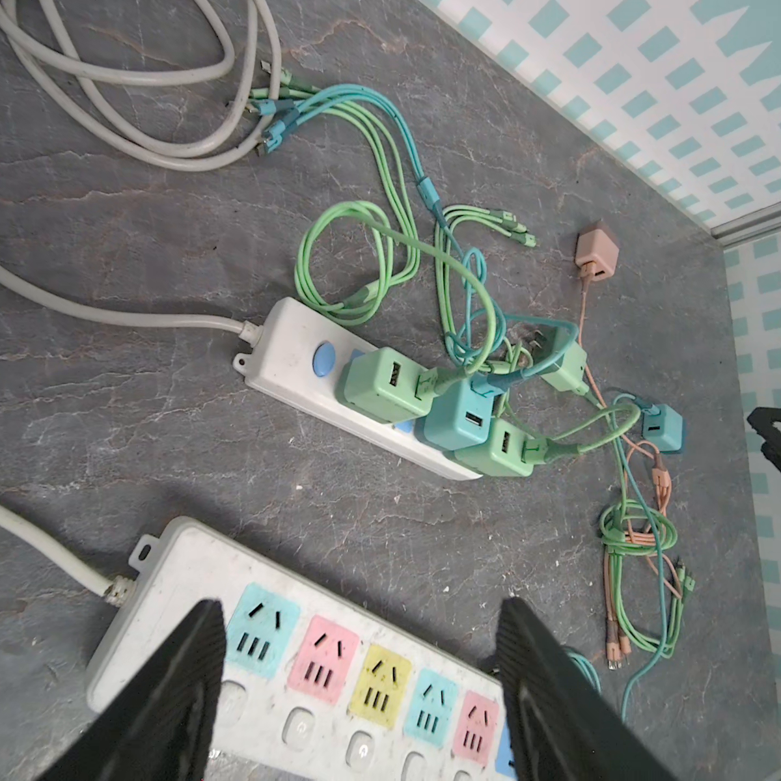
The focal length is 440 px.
The correct sideways move for the gripper to line up with the small strip seen at (293, 352) is to the left.
Best lateral move for the gripper to line up with the long white power strip seen at (334, 675): left.
In image terms, the vertical direction the small strip seen at (293, 352) must move to reach the long white power strip seen at (334, 675) is down.
